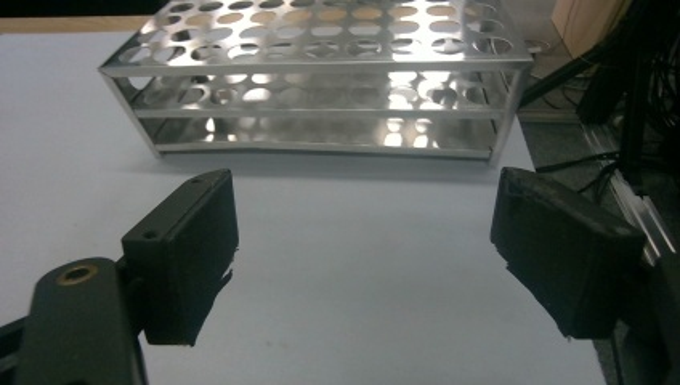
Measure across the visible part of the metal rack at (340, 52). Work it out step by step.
Real size ≈ 24.1 cm
Edge pixels: (106, 80), (523, 80)
Size in the image = 523 - 106 = 417 px
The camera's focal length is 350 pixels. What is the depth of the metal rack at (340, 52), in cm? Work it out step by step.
Distance from the camera = focal length × real size / size in the image = 350 × 24.1 / 417 = 20.2 cm
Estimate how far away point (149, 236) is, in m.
0.07
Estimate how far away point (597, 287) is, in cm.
7.1
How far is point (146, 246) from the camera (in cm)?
6.7
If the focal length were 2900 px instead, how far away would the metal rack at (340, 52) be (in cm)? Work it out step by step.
Distance from the camera = focal length × real size / size in the image = 2900 × 24.1 / 417 = 167.6 cm
